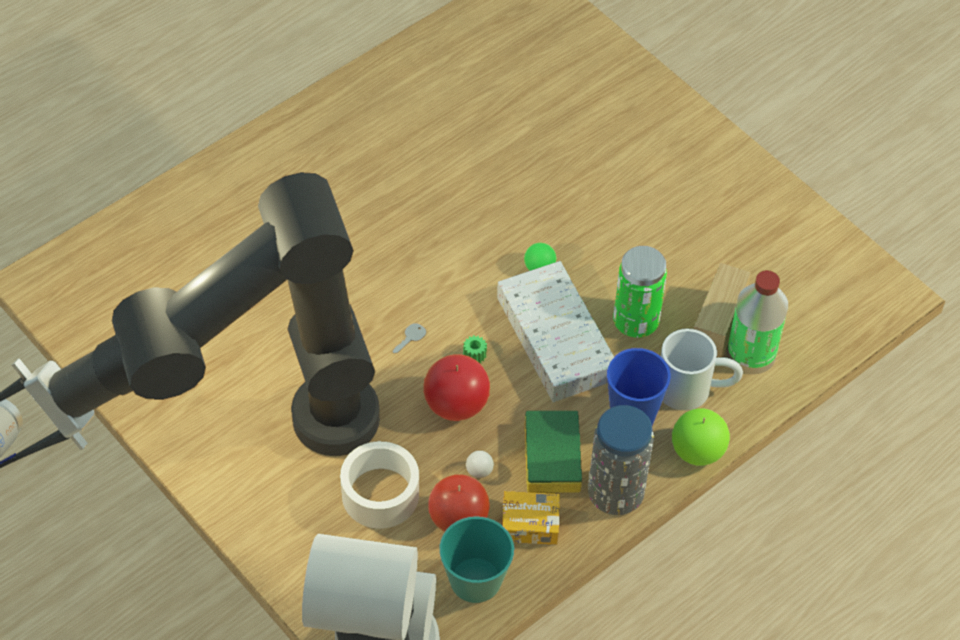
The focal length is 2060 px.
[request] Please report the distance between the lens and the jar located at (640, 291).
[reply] About 8.5 feet
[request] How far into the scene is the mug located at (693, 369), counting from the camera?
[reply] About 8.7 feet
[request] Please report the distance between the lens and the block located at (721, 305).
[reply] About 8.7 feet
